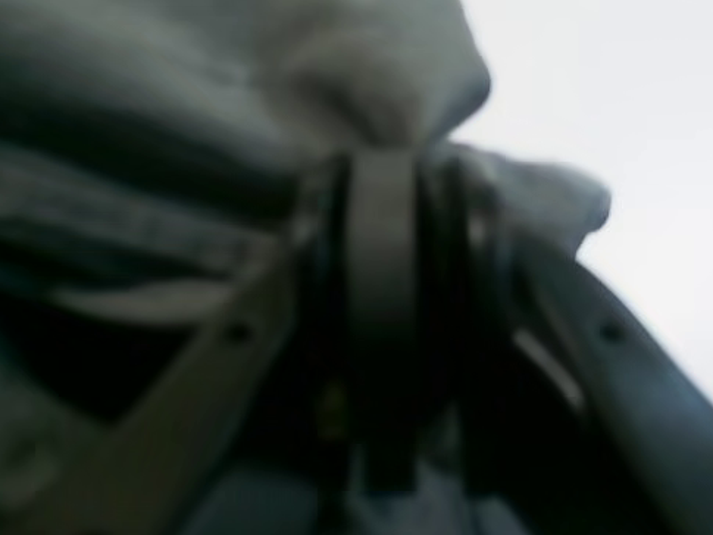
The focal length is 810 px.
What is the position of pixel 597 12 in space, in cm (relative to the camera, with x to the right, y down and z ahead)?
(10.0, -10.5, 32.5)

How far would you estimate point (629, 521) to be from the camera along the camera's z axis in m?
0.066

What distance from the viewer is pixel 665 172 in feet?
0.929

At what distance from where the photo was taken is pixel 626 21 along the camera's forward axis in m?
0.331

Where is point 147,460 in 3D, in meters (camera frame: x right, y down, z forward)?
(-0.017, 0.016, 0.069)

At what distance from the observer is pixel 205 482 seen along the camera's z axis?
0.066 m

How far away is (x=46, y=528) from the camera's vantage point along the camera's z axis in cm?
6.1

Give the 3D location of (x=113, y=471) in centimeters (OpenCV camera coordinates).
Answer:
(-2.0, 1.7, 6.8)

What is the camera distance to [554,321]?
8.4 centimetres

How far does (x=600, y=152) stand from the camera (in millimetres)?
276

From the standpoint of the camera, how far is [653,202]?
0.272 m

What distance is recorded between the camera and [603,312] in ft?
0.278
